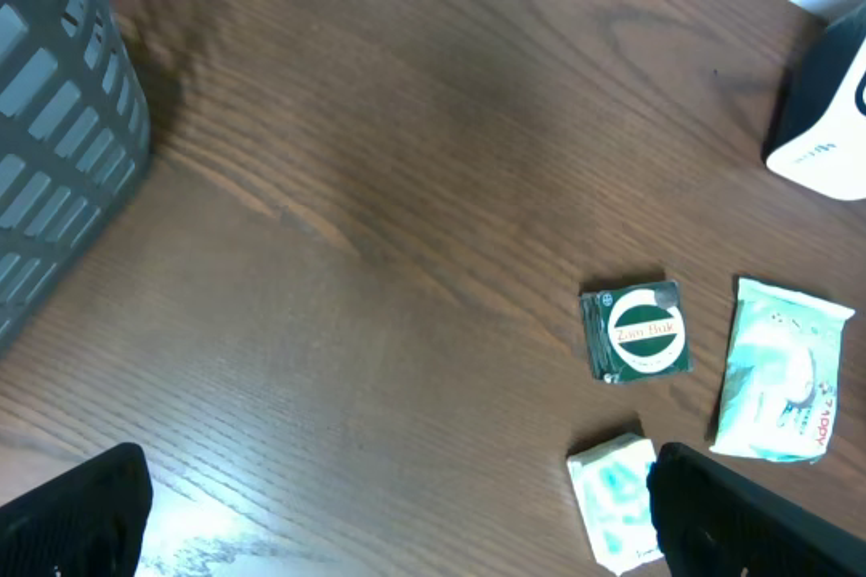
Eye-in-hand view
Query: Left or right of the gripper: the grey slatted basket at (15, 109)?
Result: Left.
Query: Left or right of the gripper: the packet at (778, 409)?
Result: Right.
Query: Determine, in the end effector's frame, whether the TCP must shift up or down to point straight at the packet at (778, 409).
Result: Down.
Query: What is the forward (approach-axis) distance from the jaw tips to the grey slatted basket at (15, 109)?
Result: Approx. 11.1 cm.
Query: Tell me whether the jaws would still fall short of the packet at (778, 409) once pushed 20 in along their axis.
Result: No.
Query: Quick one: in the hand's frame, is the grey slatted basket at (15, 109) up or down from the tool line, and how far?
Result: Up: 5.1 cm.
